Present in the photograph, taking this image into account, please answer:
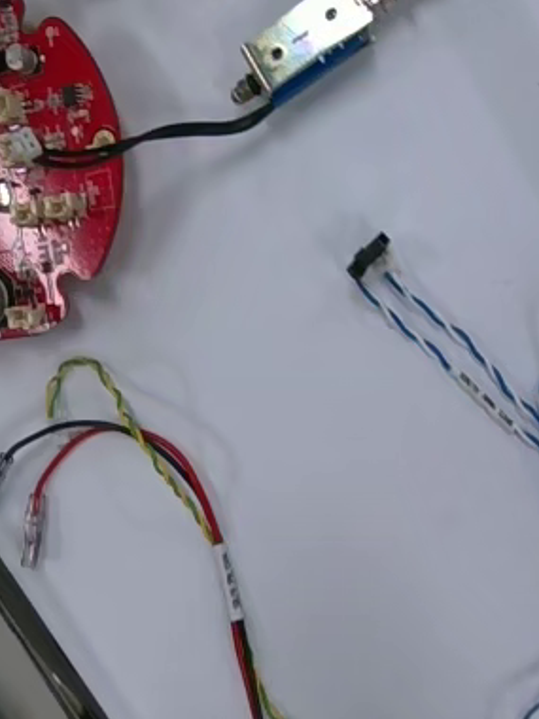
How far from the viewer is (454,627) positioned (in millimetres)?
205

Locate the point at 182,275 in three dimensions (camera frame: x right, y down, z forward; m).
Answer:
(-0.024, -0.023, 0.210)

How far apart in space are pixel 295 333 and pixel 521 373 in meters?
0.06

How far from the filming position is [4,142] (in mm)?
199

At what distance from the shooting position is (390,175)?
0.657 ft

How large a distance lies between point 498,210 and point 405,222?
0.02 meters

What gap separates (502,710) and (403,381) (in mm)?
98

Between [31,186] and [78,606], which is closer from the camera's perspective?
[31,186]

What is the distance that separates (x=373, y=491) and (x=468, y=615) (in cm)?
4.4

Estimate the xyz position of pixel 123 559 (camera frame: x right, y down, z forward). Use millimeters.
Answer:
(-44, 60, 218)

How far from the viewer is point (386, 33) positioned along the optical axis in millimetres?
198

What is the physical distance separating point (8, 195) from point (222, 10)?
7.4 centimetres

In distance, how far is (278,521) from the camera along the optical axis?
0.690 ft

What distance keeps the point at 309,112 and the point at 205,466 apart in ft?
0.32

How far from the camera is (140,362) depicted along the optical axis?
0.21 metres

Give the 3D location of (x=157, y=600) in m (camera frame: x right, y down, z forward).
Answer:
(-0.034, 0.073, 0.217)

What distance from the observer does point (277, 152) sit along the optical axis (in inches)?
8.03

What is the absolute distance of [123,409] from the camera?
21.5cm

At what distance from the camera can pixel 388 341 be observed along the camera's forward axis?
0.20m
